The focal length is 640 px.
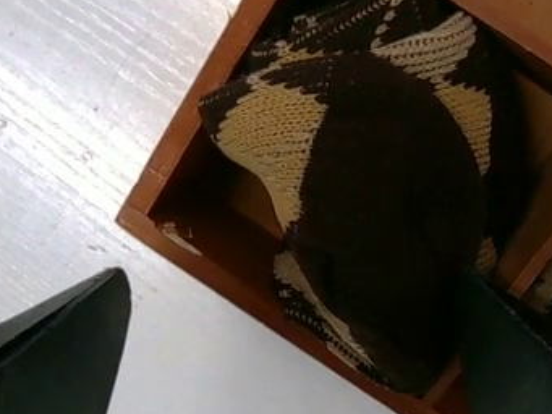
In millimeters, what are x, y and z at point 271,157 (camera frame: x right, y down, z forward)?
(-1, -10, 126)

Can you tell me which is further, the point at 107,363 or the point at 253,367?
the point at 253,367

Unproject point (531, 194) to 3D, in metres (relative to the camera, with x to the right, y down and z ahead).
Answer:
(0.069, -0.003, 0.167)

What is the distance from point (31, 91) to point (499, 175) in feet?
0.481

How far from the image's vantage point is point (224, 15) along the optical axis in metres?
0.191

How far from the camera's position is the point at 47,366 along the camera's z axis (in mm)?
108

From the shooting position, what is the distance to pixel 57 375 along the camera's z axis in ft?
0.366

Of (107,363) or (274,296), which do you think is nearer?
(107,363)

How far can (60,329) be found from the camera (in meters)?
0.113

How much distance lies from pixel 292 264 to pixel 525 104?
0.081 m

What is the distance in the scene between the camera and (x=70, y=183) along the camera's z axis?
0.211 metres

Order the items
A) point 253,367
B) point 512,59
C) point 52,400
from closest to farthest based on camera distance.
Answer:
point 52,400, point 512,59, point 253,367

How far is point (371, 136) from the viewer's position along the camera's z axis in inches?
4.80

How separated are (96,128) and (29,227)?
0.042m

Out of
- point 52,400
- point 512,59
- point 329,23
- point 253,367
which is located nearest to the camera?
point 52,400

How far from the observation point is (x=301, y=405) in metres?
0.210

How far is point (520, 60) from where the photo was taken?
153mm

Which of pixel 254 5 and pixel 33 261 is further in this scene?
pixel 33 261

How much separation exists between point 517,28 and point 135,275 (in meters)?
0.141

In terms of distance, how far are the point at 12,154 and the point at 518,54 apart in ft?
0.523

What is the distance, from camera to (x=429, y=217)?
12.7cm

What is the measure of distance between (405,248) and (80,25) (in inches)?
5.12

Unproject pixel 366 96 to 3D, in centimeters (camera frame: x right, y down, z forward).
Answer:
(1.8, -2.1, 12.2)
